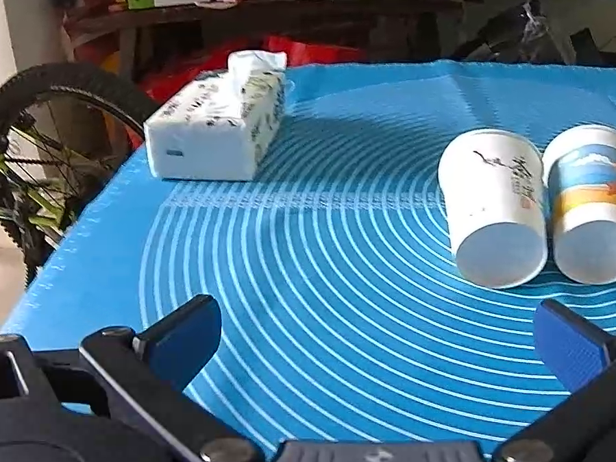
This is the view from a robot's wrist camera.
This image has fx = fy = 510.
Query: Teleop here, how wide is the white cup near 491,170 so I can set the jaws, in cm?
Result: Around 5.1 cm.
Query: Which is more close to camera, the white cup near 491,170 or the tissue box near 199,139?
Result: The white cup.
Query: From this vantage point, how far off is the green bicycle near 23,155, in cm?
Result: Around 73.3 cm.
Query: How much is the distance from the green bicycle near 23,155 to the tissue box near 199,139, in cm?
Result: Around 61.3 cm.
